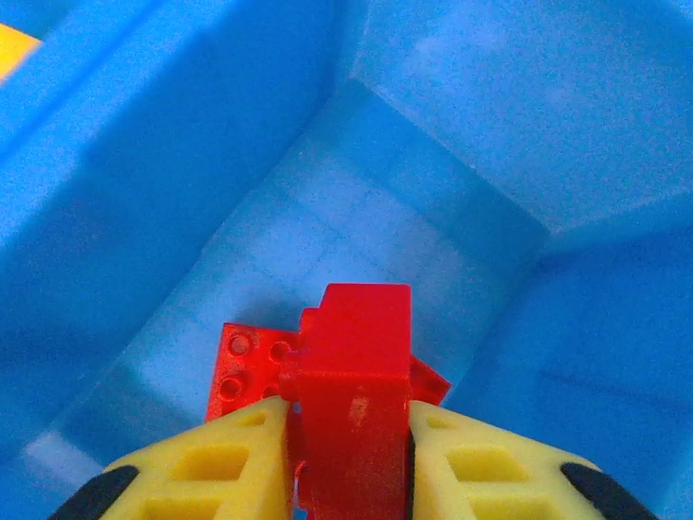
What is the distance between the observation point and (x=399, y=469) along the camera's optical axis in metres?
0.076

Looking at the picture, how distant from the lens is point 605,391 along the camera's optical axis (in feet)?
0.383

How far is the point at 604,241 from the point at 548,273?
2.8 cm

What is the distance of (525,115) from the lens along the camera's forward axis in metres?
0.160

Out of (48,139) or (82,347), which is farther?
(82,347)

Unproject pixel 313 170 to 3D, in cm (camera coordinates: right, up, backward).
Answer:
(-1.3, 4.2, -19.7)

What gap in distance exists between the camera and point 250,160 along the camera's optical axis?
16.3 cm

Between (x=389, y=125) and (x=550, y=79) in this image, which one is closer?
(x=550, y=79)

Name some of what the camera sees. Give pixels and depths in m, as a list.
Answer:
- blue plastic bin (455,130): 0.194 m

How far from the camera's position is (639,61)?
0.119m

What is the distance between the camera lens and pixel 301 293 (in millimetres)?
189

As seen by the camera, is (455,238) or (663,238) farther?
(455,238)

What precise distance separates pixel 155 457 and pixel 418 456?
41 millimetres

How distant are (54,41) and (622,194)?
17.9cm

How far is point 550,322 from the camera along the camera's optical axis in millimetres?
162

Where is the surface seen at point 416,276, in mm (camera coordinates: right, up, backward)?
(35, -7, -198)

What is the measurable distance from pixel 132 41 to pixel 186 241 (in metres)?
0.086

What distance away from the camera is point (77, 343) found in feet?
0.440
